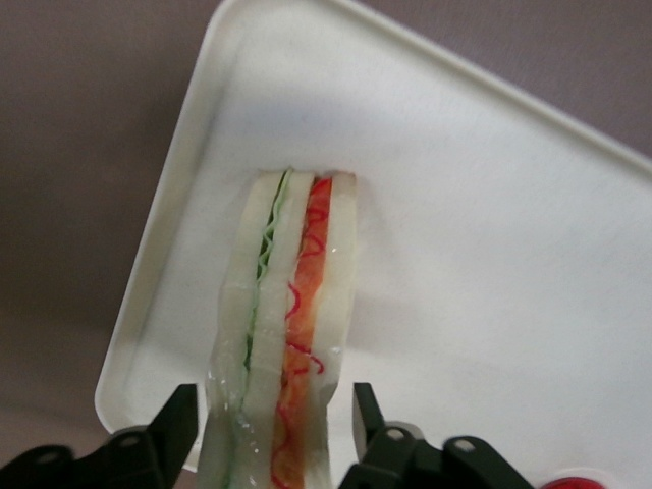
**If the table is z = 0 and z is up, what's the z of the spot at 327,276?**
4.7 centimeters

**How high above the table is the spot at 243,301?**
5.7 centimeters

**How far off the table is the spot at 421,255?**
0.0 centimeters

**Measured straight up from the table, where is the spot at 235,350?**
7.0 centimeters

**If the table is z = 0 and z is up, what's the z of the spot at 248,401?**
8.3 centimeters

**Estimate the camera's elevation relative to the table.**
19.1 centimeters

